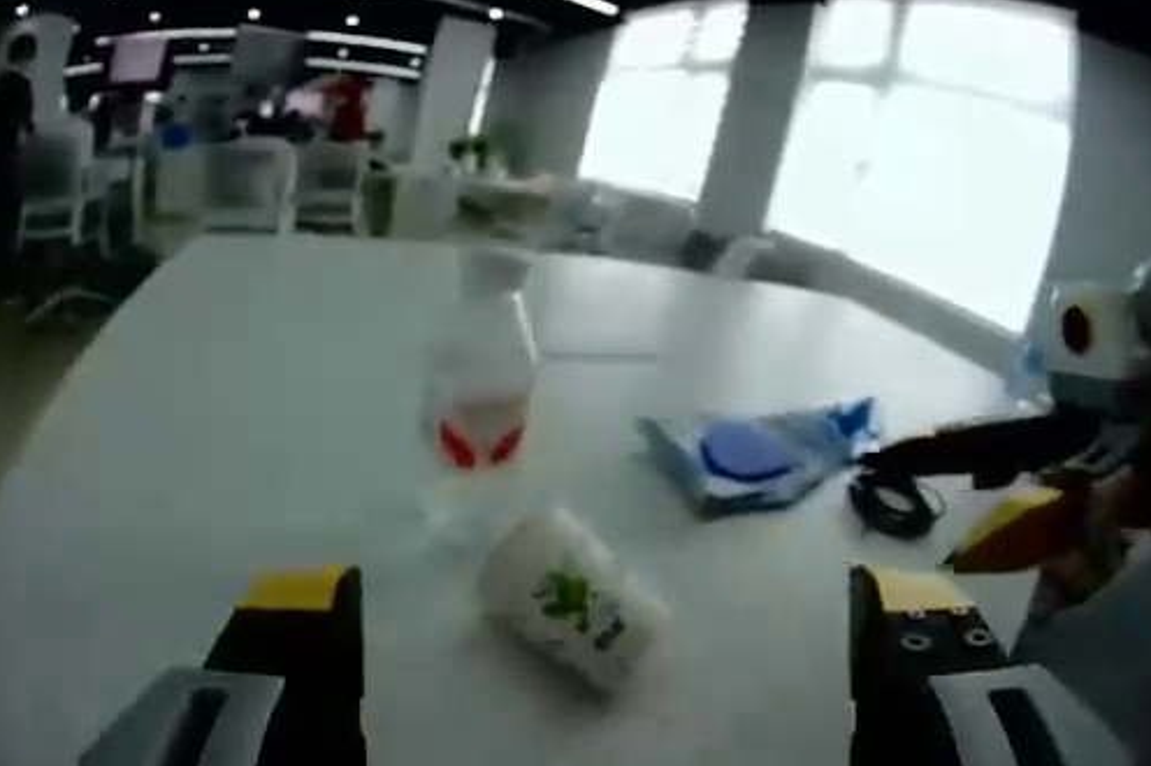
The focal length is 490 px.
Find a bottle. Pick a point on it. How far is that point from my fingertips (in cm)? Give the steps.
Where the fingertips would meet: pixel (593, 556), depth ≈ 12.4 cm
Bottle: pixel (481, 356), depth ≈ 23.5 cm
Ahead = object depth - fingertip depth = 23.5 - 12.4 = 11.1 cm
Right of the fingertips ≈ -5.7 cm
Down from the fingertips ≈ -5.6 cm
Total distance = √(ahead² + right² + down²) = √(11.1² + (-5.7)² + (-5.6)²) = 13.7 cm
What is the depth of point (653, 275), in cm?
127.7
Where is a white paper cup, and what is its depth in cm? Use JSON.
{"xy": [553, 586], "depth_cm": 20.3}
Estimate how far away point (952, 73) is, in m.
1.78
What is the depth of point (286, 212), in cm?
194.5
